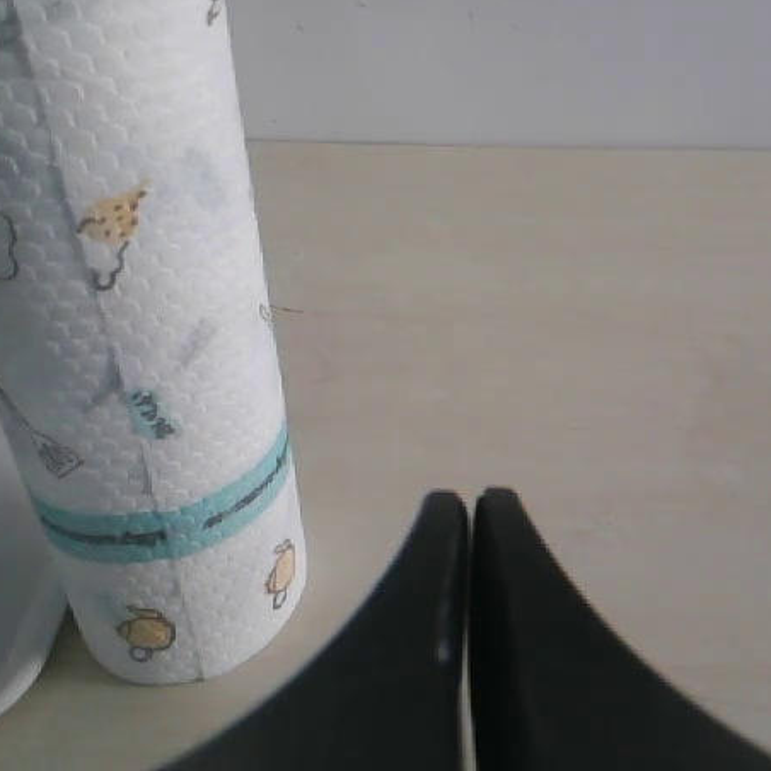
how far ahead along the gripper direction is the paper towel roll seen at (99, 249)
9.5 centimetres
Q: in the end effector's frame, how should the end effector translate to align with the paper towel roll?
Left 8.9 centimetres and up 1.9 centimetres
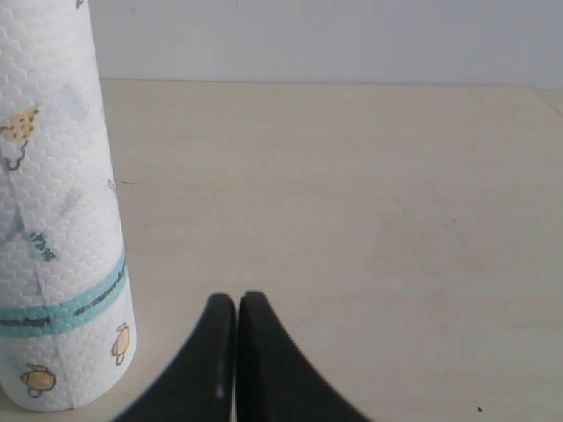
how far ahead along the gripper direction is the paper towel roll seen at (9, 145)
9.6 centimetres
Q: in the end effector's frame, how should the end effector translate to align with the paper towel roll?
Left 8.9 centimetres and up 1.8 centimetres
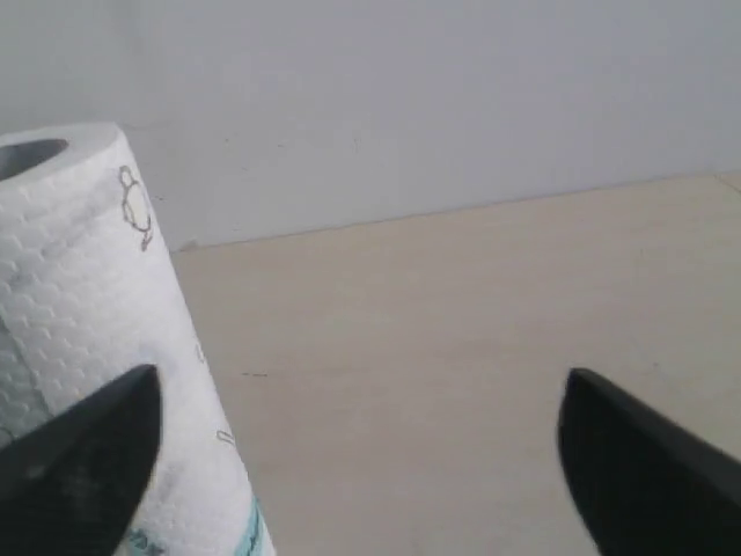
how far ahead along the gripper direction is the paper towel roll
5.1 centimetres
